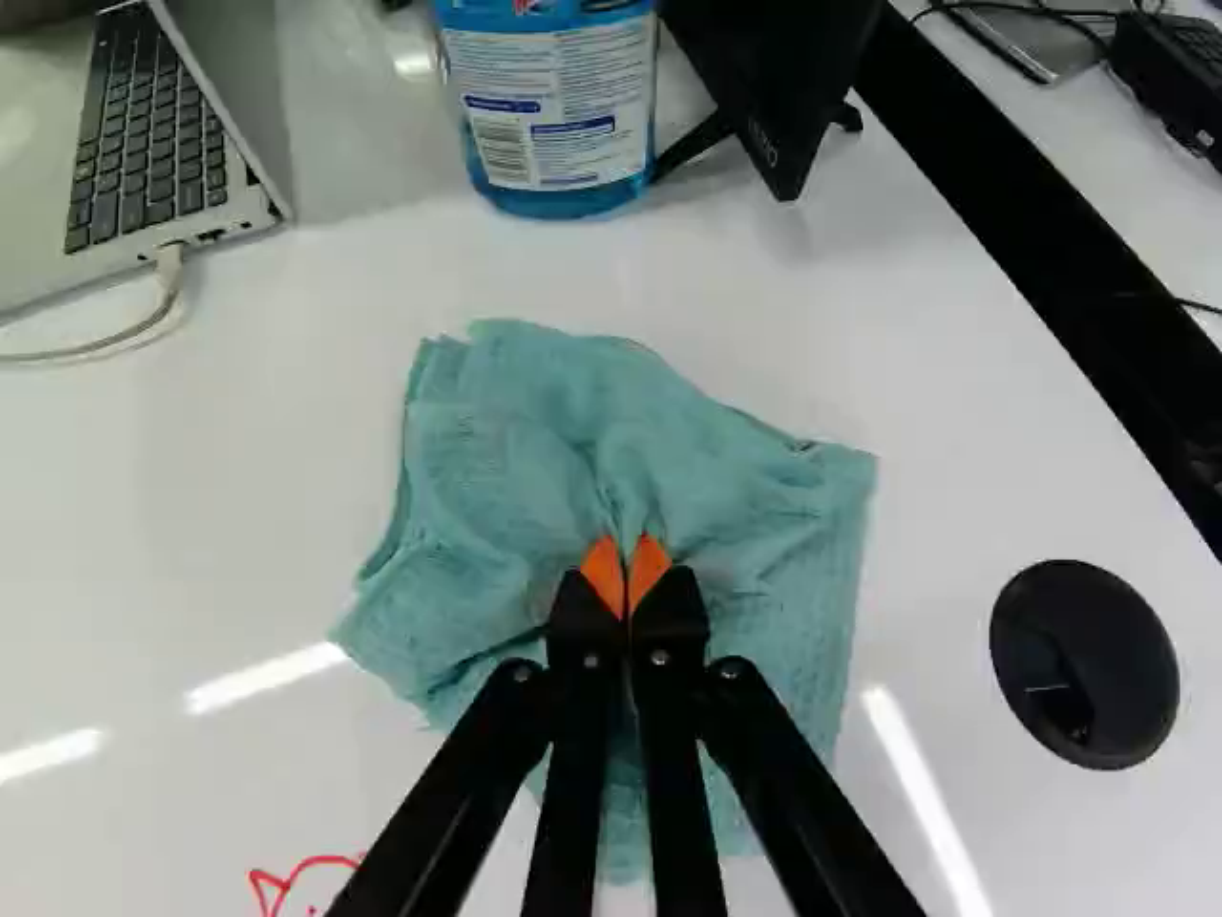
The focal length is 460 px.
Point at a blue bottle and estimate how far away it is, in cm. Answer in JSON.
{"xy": [554, 125], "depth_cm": 22.6}
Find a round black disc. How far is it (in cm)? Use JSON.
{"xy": [1085, 663], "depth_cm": 19.7}
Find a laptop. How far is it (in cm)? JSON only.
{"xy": [163, 144], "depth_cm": 28.3}
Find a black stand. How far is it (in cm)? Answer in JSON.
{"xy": [774, 86], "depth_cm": 20.8}
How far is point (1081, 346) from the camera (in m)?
0.272
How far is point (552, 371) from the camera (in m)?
0.204
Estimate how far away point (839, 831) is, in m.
0.086
